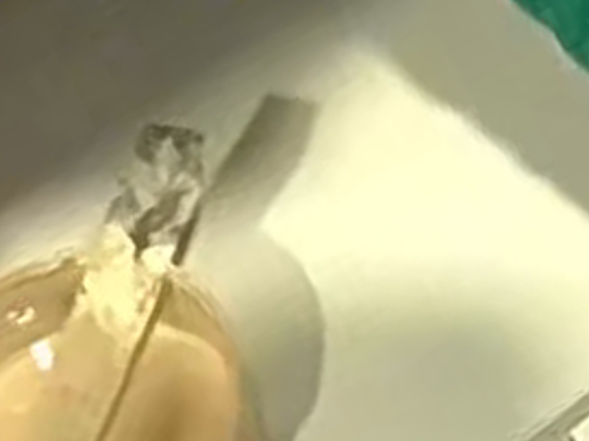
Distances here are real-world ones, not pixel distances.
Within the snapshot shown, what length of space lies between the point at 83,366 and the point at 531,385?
4.57 inches

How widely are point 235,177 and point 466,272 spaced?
0.077m

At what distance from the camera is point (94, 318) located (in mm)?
429

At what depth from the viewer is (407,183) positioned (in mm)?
478

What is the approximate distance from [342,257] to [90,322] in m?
0.077

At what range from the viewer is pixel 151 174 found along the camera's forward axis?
0.423 metres

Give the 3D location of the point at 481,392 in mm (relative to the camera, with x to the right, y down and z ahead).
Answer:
(49, 45, 443)

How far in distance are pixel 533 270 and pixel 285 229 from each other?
0.071 metres

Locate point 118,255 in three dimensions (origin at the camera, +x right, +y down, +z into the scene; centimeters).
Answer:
(-4.4, 0.9, 42.8)

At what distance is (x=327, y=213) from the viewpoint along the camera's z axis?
47.6 centimetres

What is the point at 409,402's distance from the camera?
1.465 ft

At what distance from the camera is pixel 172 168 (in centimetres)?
42.3

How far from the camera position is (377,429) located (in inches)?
17.61

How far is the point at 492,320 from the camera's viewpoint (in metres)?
0.448

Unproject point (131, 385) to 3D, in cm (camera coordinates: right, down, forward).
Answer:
(-4.2, 4.3, 43.6)

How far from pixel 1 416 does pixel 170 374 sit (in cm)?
4.8

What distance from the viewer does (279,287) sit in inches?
18.33

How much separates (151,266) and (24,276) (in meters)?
0.035
